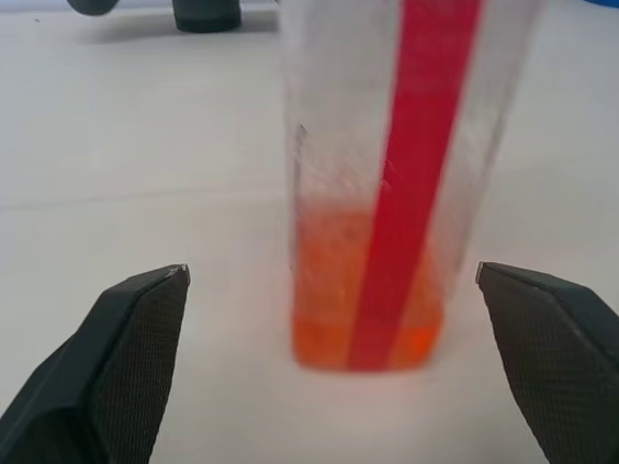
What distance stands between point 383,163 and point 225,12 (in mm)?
349

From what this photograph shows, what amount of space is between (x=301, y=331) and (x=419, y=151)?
0.06 m

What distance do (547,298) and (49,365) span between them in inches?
3.20

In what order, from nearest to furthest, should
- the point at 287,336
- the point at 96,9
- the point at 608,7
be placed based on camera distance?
1. the point at 287,336
2. the point at 96,9
3. the point at 608,7

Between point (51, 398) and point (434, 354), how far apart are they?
100mm

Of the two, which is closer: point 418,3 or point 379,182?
point 418,3

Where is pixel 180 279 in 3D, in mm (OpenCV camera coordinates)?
(-28, 10, 94)

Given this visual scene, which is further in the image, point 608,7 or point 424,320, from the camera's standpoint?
point 608,7

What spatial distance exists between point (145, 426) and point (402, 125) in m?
0.07

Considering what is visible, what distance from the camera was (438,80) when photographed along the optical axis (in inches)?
3.37

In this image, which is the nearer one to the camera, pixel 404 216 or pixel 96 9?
pixel 404 216

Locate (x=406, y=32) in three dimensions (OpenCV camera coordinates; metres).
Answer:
(0.017, -0.035, 0.076)

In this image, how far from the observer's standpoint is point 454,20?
74 millimetres

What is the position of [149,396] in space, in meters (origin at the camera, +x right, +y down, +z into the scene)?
(-0.028, 0.029, 0.074)

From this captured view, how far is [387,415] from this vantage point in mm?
113

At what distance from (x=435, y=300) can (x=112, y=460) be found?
3.40 inches

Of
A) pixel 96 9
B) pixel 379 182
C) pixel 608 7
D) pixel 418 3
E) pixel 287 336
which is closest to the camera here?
pixel 418 3

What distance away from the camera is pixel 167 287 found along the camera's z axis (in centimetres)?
8.6

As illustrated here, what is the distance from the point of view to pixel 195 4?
0.36 m

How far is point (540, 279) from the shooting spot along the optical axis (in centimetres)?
8.3

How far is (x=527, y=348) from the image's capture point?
0.263 ft

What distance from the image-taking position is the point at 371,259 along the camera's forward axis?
0.11 meters

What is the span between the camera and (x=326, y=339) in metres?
0.12
